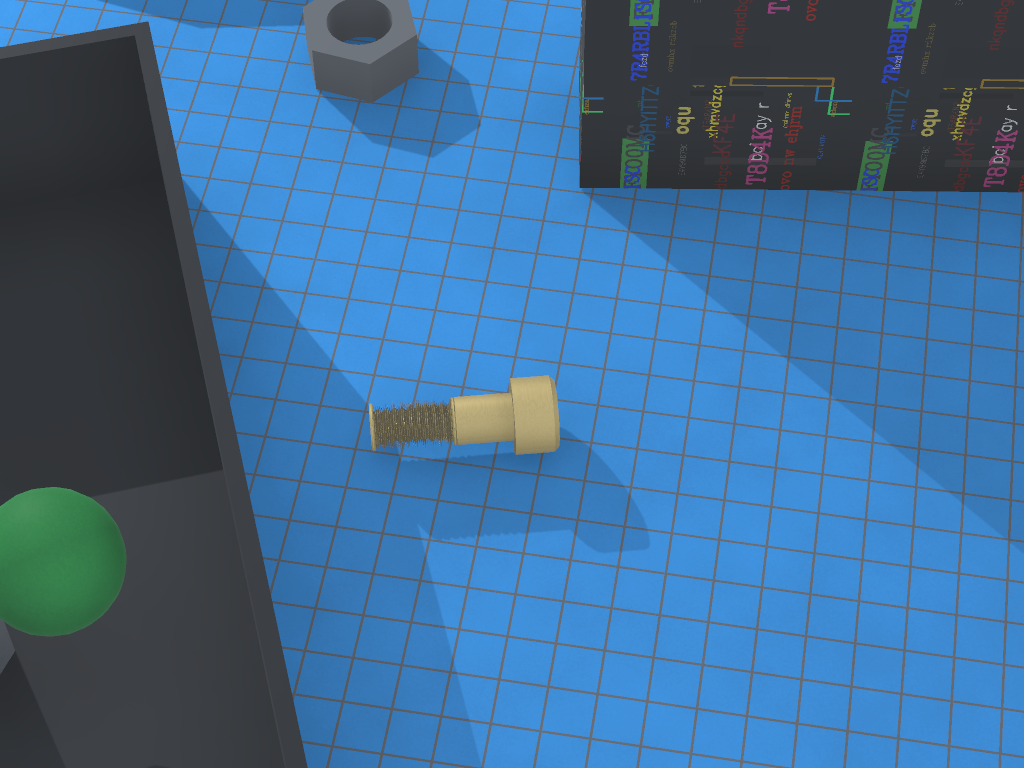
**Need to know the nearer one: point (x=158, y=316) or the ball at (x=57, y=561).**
the ball at (x=57, y=561)

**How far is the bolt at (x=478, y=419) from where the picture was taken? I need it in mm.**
about 700 mm

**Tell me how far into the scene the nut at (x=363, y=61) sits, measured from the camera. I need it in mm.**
about 790 mm

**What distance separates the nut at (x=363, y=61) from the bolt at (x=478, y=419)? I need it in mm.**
about 161 mm

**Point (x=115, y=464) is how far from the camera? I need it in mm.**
about 709 mm

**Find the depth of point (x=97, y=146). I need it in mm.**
about 759 mm

